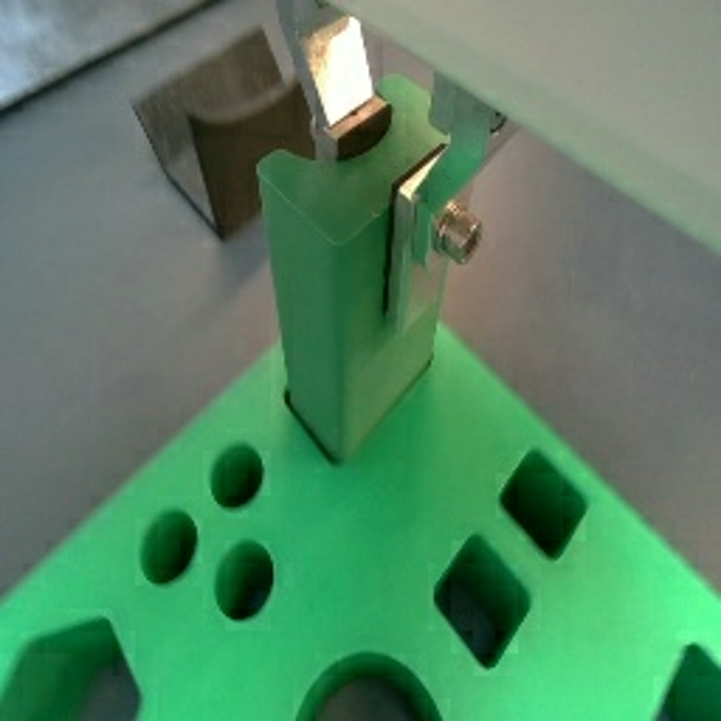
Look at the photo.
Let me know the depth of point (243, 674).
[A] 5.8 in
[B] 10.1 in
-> A
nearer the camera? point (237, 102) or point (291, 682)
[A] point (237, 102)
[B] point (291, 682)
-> B
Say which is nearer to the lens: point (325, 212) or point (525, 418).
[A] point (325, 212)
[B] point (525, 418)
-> A
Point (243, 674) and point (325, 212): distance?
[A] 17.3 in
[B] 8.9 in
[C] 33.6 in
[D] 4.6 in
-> D
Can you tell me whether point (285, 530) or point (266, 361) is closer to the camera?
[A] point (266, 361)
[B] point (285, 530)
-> B
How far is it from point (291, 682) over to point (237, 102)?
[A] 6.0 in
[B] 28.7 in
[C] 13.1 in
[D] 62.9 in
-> C
